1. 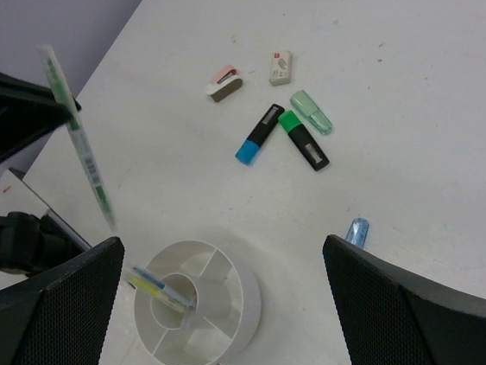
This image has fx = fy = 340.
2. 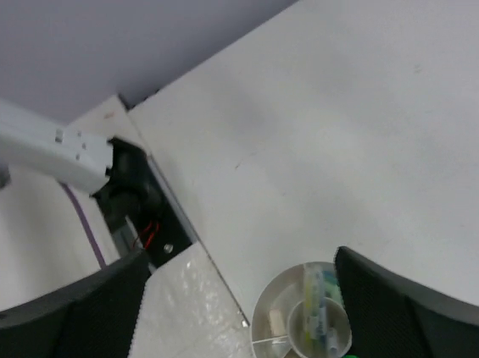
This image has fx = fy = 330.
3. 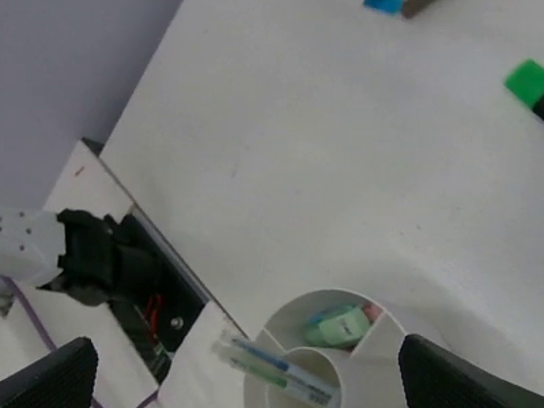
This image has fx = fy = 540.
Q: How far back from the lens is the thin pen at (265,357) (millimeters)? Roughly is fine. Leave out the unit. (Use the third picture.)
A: 351
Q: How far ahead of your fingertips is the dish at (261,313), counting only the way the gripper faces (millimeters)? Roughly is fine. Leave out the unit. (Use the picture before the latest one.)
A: 73
